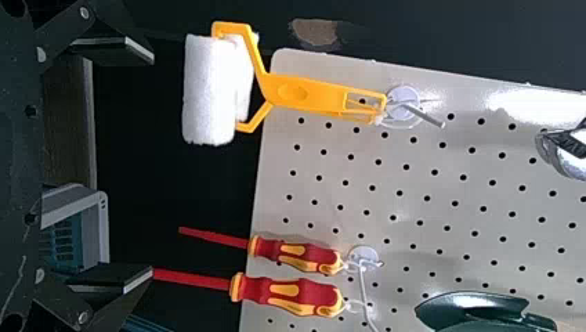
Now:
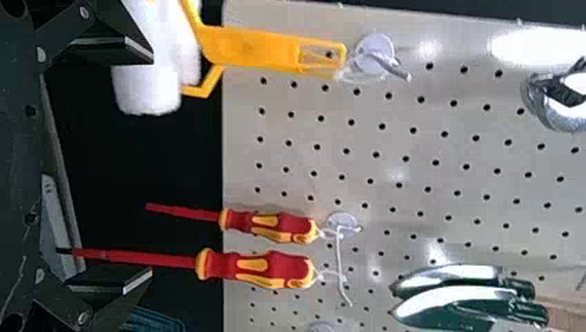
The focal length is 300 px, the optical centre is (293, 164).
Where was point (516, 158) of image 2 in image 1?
[529, 203]
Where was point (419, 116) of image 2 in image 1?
[440, 160]
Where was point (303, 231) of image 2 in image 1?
[329, 262]
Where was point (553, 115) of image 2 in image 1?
[566, 164]
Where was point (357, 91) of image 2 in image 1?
[385, 135]
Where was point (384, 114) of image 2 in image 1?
[409, 156]
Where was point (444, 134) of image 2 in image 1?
[463, 178]
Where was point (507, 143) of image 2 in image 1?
[521, 188]
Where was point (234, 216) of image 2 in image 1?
[263, 244]
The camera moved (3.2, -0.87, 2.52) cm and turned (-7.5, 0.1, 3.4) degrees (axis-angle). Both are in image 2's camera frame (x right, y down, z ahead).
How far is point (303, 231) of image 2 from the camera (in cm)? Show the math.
Match in image 1: (329, 262)
Lens distortion: small
With the camera's turn undone = (329, 262) rotated by (7.5, -0.1, -3.4) degrees = (332, 218)
Shift in x = 332 - 303 = 29 px
Pixels from centre = 332 - 293 = 39 px
Depth = (focal length * move right - pixels from centre * move ahead) / shift = (300 * 3.2 - 39 * 2.52) / 29 = (960 - 98.28) / 29 = 861.72 / 29 = 29.7 cm
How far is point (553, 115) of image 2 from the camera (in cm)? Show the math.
Match in image 1: (566, 164)
Lens distortion: small
With the camera's turn undone = (566, 164) rotated by (7.5, -0.1, -3.4) degrees = (567, 108)
Shift in x = 567 - 553 = 14 px
Pixels from centre = 567 - 293 = 274 px
Depth = (focal length * move right - pixels from centre * move ahead) / shift = (300 * 3.2 - 274 * 2.52) / 14 = (960 - 690.48) / 14 = 269.52 / 14 = 19.3 cm
